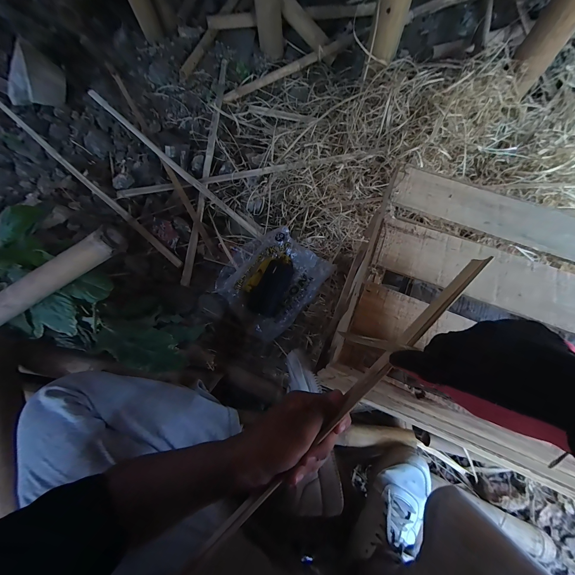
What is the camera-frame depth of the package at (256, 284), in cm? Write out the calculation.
Edges: (322, 258), (255, 336)
Real size parallel to the image plane ≈ 29.8 cm
Size in the image = sqrt((322 - 255)^2 + (336 - 258)^2) = 103 px
Focal length ≈ 250 px
Depth = focal length * real size / size in the image = 250 * 29.8 / 103 = 72.3 cm
